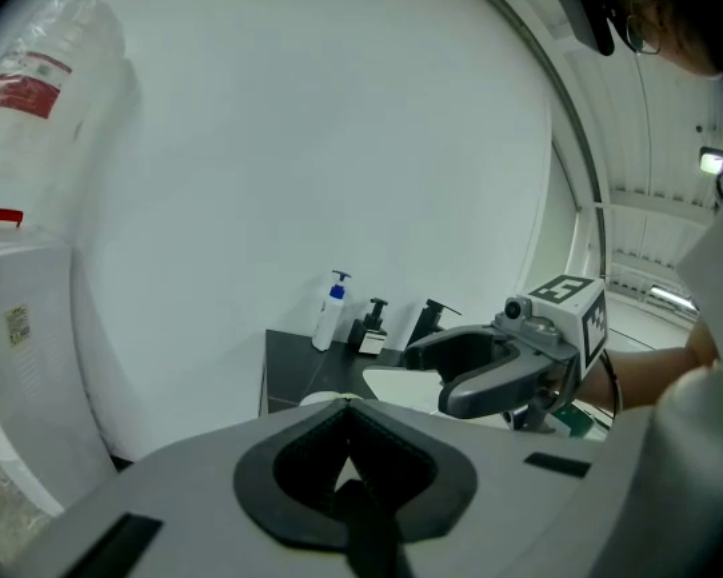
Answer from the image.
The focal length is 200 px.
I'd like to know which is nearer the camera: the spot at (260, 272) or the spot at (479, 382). spot at (479, 382)
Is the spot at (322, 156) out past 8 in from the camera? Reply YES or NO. YES
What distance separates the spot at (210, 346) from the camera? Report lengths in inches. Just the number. 14.5
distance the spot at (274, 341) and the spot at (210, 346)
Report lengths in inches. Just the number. 6.4
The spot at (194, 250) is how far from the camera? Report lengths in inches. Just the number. 12.6
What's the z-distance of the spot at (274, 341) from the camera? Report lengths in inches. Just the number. 14.8
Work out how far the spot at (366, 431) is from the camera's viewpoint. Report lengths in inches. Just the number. 3.1
